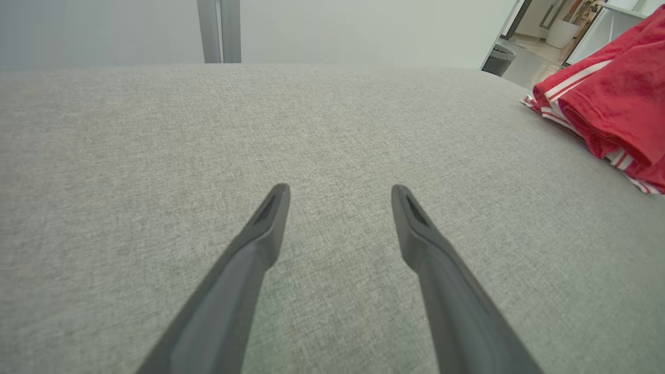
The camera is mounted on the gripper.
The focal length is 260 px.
How far away from the viewer does the spot at pixel (x=305, y=196) sit?
5.9 inches.
Could you estimate how far the spot at pixel (x=452, y=25) is from the camera?
32.0 inches.
So how far is the spot at pixel (x=283, y=167) from the spot at pixel (x=553, y=223)?
7.9 inches.
Which is nearer to us in this shot, the spot at pixel (x=83, y=333) or the spot at pixel (x=514, y=249)?
The spot at pixel (x=83, y=333).
Which is at a greater distance from the camera, the spot at pixel (x=541, y=28) or the spot at pixel (x=553, y=223)?
The spot at pixel (x=541, y=28).
Need depth of the spot at pixel (x=283, y=167) from the camera.
6.4 inches.
How far off is the spot at pixel (x=452, y=25) from the spot at pixel (x=305, y=196)?
36.5 inches.
Between the spot at pixel (x=514, y=249) and the spot at pixel (x=83, y=333), what's the distance?
8.6 inches.
